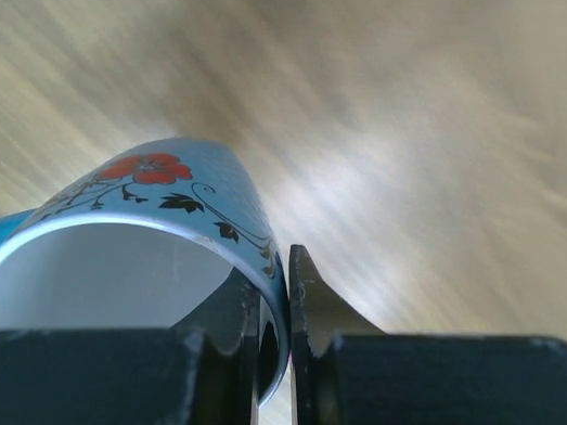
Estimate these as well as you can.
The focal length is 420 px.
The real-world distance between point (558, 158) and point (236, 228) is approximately 8.5 in.
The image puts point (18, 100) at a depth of 8.7 in.
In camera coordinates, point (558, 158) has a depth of 9.5 in.
